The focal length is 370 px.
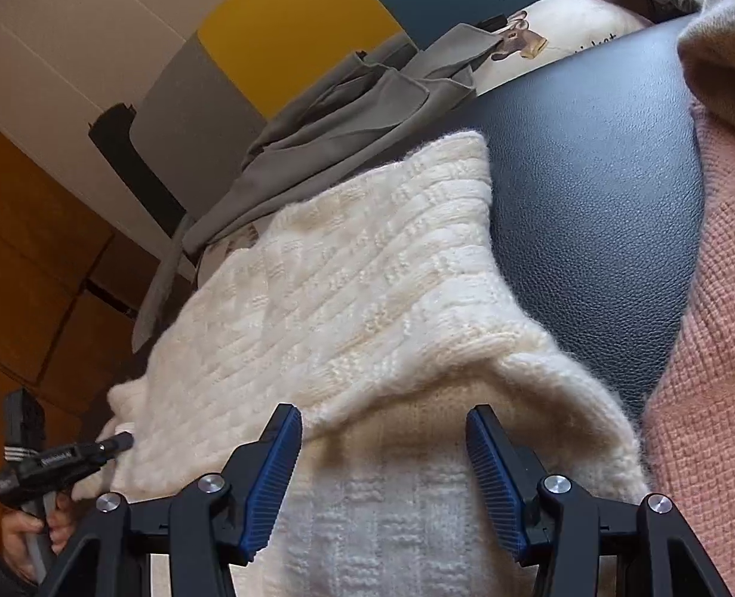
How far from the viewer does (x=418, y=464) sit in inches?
5.04

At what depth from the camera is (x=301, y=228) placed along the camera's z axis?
0.27m

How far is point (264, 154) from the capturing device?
2.308 ft

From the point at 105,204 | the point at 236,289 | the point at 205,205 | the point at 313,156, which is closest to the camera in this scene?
the point at 236,289

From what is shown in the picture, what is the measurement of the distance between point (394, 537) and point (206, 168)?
3.194ft

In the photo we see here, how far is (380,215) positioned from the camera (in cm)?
21.1

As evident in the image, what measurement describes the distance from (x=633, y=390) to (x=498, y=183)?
0.492ft

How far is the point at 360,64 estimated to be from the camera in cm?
58.6

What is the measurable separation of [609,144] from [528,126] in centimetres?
7.0

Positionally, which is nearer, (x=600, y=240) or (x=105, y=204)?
(x=600, y=240)

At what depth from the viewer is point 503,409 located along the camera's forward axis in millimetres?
116

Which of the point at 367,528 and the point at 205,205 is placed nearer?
the point at 367,528

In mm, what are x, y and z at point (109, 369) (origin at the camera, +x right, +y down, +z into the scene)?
(-878, 229, 1003)

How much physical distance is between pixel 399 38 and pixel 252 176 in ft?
1.36

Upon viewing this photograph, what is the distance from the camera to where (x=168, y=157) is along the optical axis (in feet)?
2.82

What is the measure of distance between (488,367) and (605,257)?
3.16 inches

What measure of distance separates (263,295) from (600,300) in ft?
0.71

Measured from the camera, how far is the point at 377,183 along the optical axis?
9.10 inches

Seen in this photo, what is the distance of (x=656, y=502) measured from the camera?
5.6 centimetres

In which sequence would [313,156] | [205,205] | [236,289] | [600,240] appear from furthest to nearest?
[205,205] → [313,156] → [236,289] → [600,240]

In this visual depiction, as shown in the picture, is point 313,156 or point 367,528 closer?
point 367,528

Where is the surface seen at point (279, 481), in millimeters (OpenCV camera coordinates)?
(-25, 52, 93)

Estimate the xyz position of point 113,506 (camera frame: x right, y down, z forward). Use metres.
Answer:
(-0.061, 0.048, 0.060)
